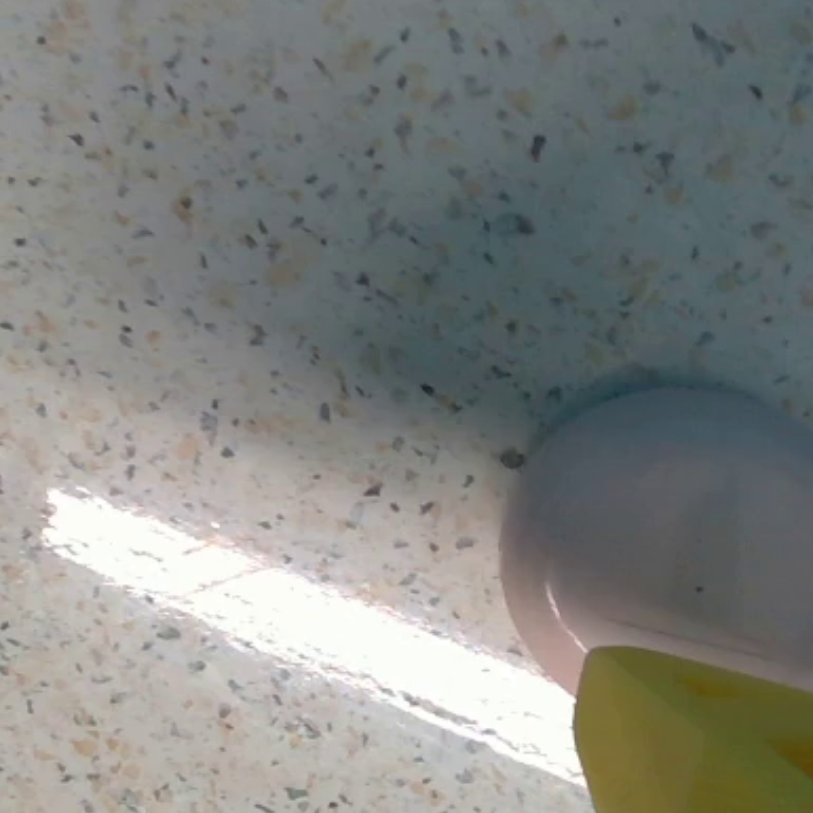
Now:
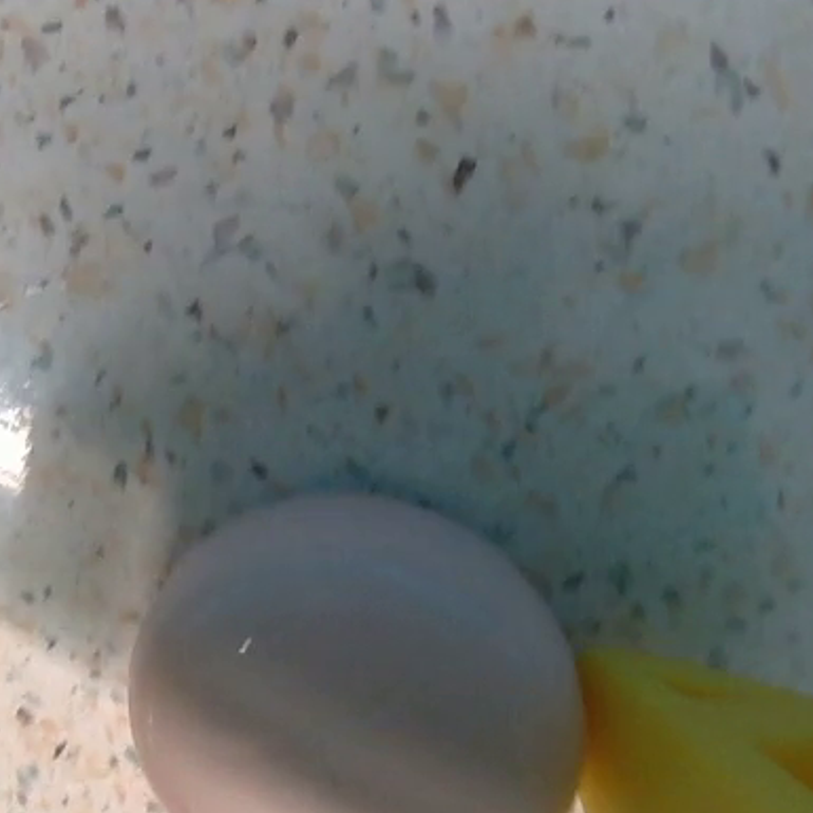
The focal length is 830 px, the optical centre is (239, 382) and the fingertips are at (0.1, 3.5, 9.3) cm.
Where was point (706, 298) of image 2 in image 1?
[732, 195]
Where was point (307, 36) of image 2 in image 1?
[413, 79]
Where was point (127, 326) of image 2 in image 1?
[316, 301]
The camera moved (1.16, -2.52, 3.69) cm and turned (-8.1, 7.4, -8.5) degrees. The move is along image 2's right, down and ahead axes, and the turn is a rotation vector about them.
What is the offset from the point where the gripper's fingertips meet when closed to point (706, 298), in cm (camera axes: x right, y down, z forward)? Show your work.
Match in image 1: (732, 195)
Lens distortion: small
With the camera's turn undone = (732, 195) rotated by (8.1, -7.4, 8.5) degrees = (640, 151)
Disparity in y = 151 - 298 = -147 px
Pixels from centre = 151 - 382 = -231 px
Depth = (focal length · move down - pixels from centre · move ahead) / disparity = (830 · (-2.52) - (-231) · 3.69) / (-147) = (-2091.6 - (-852.39)) / (-147) = -1239.21 / (-147) = 8.4 cm
Right of the camera = (x - centre x) · depth / focal length = (706 - 239) · 8.4 / 830 = 4.7 cm
Down from the camera = (y - centre y) · depth / focal length = (298 - 382) · 8.4 / 830 = -0.9 cm
From the fingertips = (right, down, depth) - fingertips = (4.7, -0.9, 8.4) - (0.1, 3.5, 9.3) = (4.6, -4.4, -0.9) cm
Between the fingers? no
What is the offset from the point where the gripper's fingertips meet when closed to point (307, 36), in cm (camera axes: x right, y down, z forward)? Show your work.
Match in image 1: (413, 79)
Lens distortion: small
With the camera's turn undone = (413, 79) rotated by (8.1, -7.4, 8.5) degrees = (364, -30)
Disparity in y = -30 - 36 = -66 px
Pixels from centre = -30 - 382 = -412 px
Depth = (focal length · move down - pixels from centre · move ahead) / disparity = (830 · (-2.52) - (-412) · 3.69) / (-66) = (-2091.6 - (-1520.28)) / (-66) = -571.32 / (-66) = 8.7 cm
Right of the camera = (x - centre x) · depth / focal length = (307 - 239) · 8.7 / 830 = 0.7 cm
Down from the camera = (y - centre y) · depth / focal length = (36 - 382) · 8.7 / 830 = -3.6 cm
From the fingertips = (right, down, depth) - fingertips = (0.7, -3.6, 8.7) - (0.1, 3.5, 9.3) = (0.6, -7.1, -0.6) cm
Between the fingers? no
